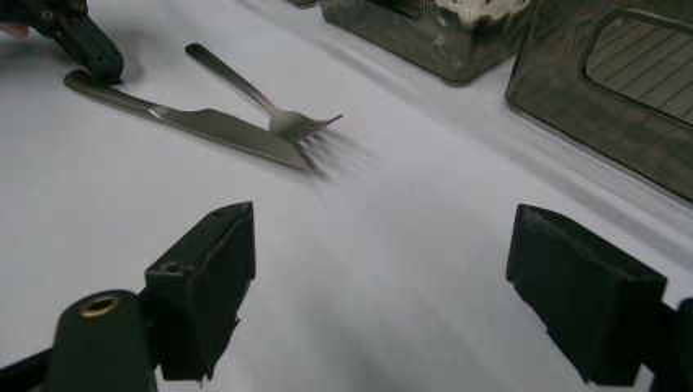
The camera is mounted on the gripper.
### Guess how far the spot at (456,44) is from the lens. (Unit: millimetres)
198

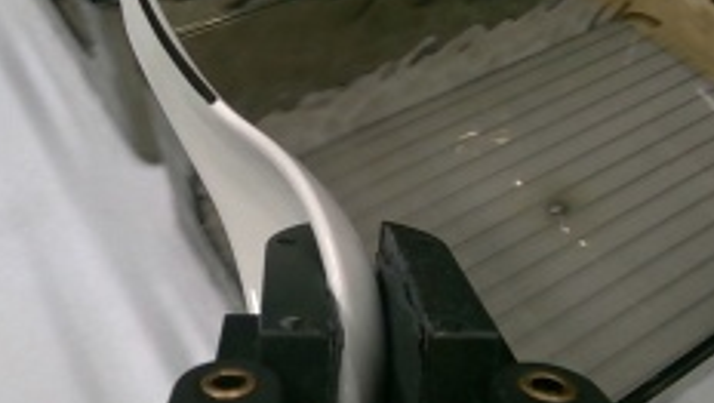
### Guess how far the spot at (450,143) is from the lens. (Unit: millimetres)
285

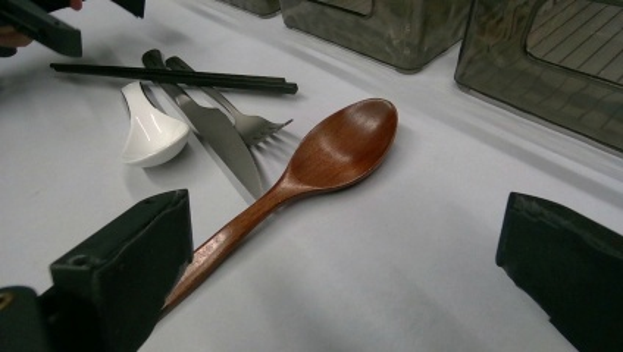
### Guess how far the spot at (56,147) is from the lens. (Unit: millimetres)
229

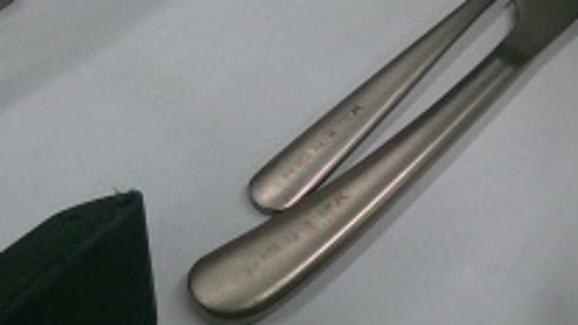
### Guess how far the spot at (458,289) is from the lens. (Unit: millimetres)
133

